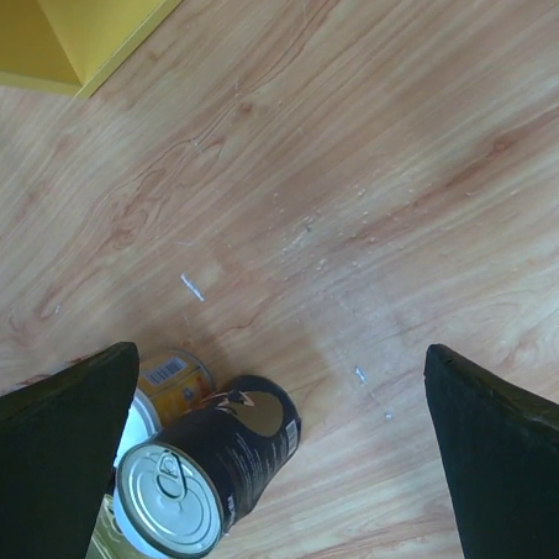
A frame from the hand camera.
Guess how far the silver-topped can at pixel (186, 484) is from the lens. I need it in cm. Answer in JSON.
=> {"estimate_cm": 26.7}
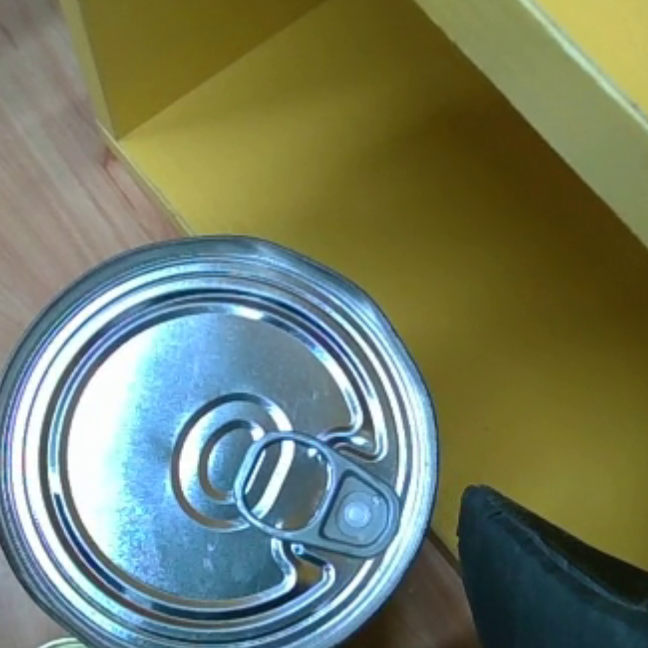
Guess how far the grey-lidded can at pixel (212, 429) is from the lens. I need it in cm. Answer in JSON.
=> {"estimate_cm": 14.3}
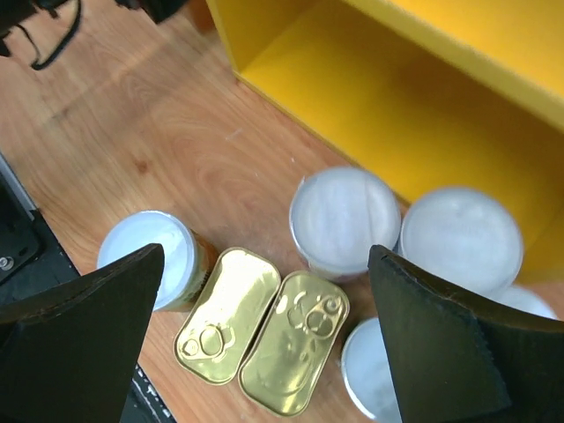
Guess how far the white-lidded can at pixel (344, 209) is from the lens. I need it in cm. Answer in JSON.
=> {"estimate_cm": 20.2}
